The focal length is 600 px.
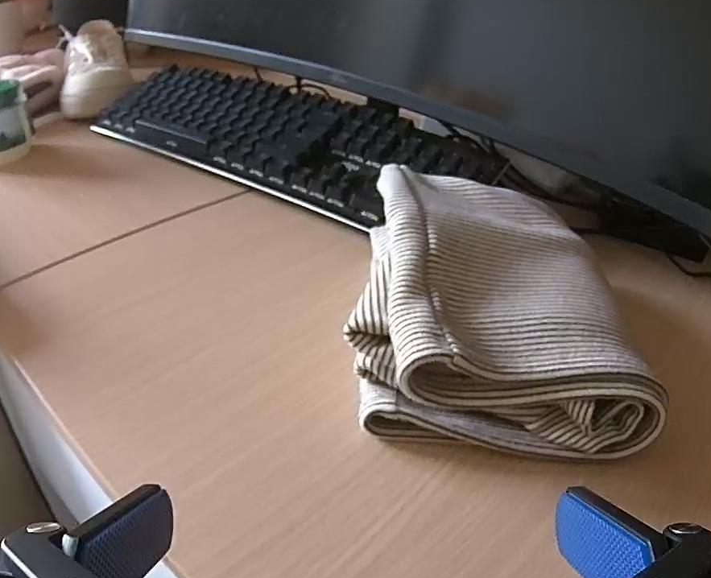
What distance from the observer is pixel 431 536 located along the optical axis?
24.7 centimetres

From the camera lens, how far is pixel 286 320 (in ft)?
1.198

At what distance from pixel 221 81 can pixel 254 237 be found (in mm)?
240

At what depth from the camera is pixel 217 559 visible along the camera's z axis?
226 millimetres

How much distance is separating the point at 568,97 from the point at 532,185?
15.9cm

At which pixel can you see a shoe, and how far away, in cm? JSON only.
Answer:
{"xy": [94, 64], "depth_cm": 63.6}

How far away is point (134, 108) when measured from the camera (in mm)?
582

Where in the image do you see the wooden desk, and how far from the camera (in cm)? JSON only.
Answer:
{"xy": [199, 330], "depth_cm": 34.7}

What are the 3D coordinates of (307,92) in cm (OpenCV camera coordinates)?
(-4.5, -18.8, 55.3)

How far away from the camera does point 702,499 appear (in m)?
0.270

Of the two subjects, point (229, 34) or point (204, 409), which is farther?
point (229, 34)

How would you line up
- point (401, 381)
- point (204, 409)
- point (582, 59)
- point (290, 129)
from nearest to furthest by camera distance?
1. point (401, 381)
2. point (204, 409)
3. point (582, 59)
4. point (290, 129)

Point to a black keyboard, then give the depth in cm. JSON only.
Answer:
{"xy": [279, 137], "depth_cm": 51.3}

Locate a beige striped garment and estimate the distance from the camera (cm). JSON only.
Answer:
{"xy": [489, 314], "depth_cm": 29.3}

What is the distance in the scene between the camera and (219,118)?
1.790 ft

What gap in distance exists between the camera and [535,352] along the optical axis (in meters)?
0.273

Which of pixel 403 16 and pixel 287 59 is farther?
pixel 287 59

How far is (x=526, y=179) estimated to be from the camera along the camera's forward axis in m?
0.541

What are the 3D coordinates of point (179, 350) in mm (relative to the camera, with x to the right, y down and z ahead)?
(-100, 34, 331)

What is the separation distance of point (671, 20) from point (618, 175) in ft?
0.381

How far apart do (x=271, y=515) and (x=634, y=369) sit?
0.600 ft
